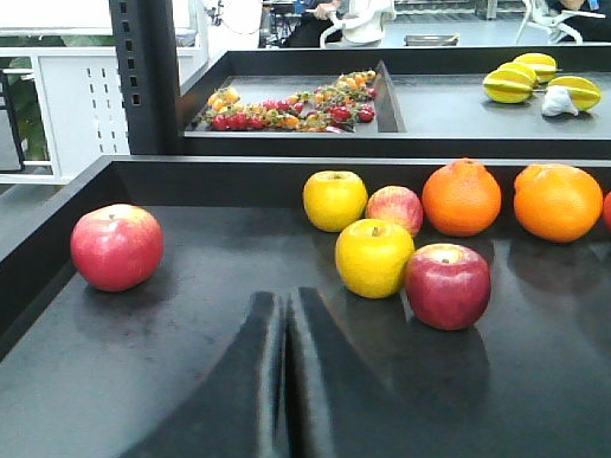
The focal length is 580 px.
Question: How distant is the surface at <371, 51> from the lone red apple at <117, 247>? Use mm.
Answer: 1102 mm

Question: So how far away from us is the lone red apple at <117, 247> in this picture? Use mm.
Answer: 603 mm

Question: Estimate the distance that separates the surface at <521, 246> and the surface at <171, 406>. Use mm.
Answer: 465 mm

Question: Camera-to-surface at <277, 103> range? Use mm.
Answer: 1227 mm

Question: what is distance of the surface at <547, 264> to the camera
Use mm.
Answer: 698 mm

Question: how far away is the surface at <609, 363> from the camera in this shot
Use mm.
Answer: 544 mm

Question: Give me the range from the camera to the surface at <371, 51>. Use mm.
Answer: 1520 mm

Question: Estimate depth: the surface at <171, 406>. Use mm.
Answer: 495 mm

